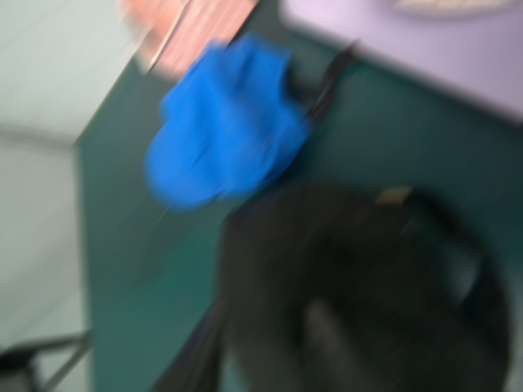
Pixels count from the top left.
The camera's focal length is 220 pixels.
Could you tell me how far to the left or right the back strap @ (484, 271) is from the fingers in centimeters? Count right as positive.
16.1
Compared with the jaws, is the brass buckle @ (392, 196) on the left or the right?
right
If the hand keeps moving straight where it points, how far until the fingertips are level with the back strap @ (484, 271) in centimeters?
5.8
